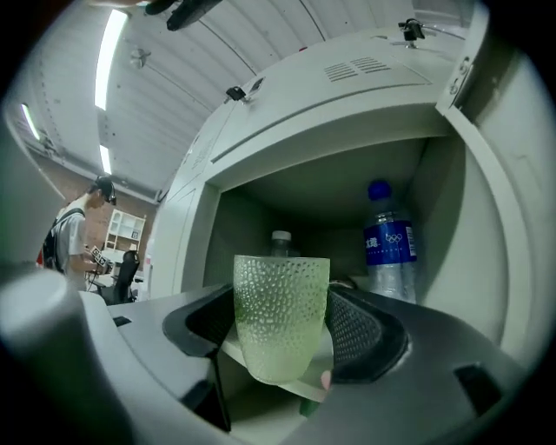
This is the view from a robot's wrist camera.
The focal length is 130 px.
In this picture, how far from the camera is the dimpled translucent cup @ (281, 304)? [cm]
8 cm
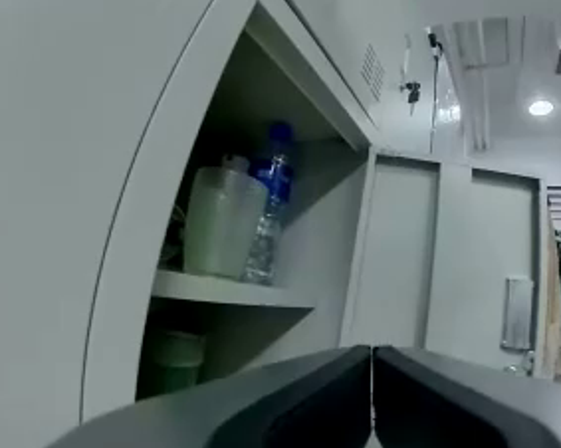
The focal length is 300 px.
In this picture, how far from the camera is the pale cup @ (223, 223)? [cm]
30 cm
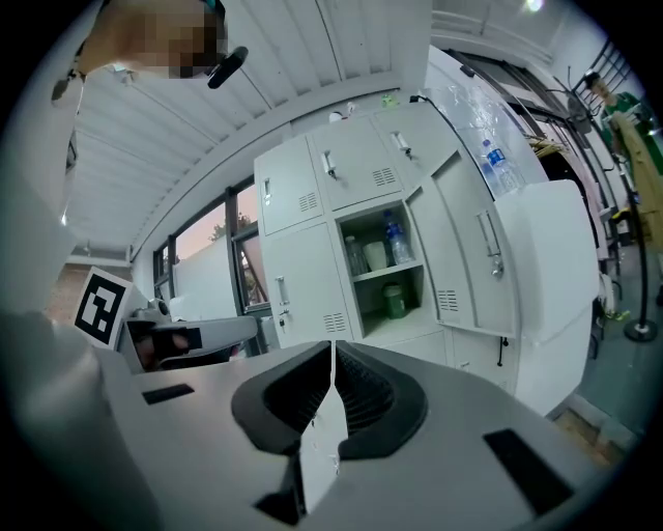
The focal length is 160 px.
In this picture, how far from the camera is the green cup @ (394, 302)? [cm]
60 cm
